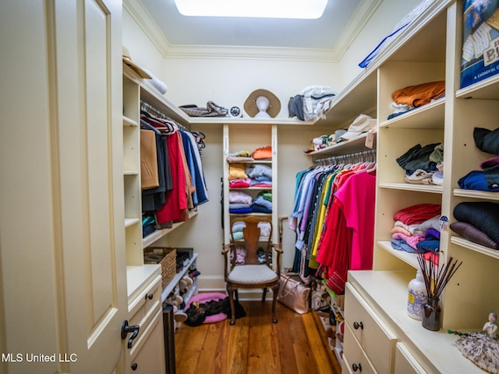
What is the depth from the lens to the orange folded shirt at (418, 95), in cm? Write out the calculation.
Edge pixels: (392, 100), (445, 90)
True size parallel to the image plane ≈ 24.6 cm
Size in pixels = √((445 − 392)² + (100 − 90)²) = 54 px
Focal length ≈ 240 px
Depth = focal length × true size ÷ size in pixels = 240 × 24.6 ÷ 54 = 109.3 cm
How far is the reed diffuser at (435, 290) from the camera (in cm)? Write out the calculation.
Edge pixels: (451, 256), (426, 329)
True size parallel to the image plane ≈ 26.8 cm
Size in pixels = √((451 − 426)² + (329 − 256)²) = 77 px
Depth = focal length × true size ÷ size in pixels = 240 × 26.8 ÷ 77 = 83.5 cm
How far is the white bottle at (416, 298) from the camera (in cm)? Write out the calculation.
Edge pixels: (419, 269), (414, 319)
True size parallel to the image plane ≈ 18.8 cm
Size in pixels = √((419 − 414)² + (319 − 269)²) = 50 px
Depth = focal length × true size ÷ size in pixels = 240 × 18.8 ÷ 50 = 90.2 cm
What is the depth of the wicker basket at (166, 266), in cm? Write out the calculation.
Edge pixels: (163, 247), (163, 289)
True size parallel to the image plane ≈ 33.8 cm
Size in pixels = 289 − 247 = 42 px
Depth = focal length × true size ÷ size in pixels = 240 × 33.8 ÷ 42 = 193.1 cm
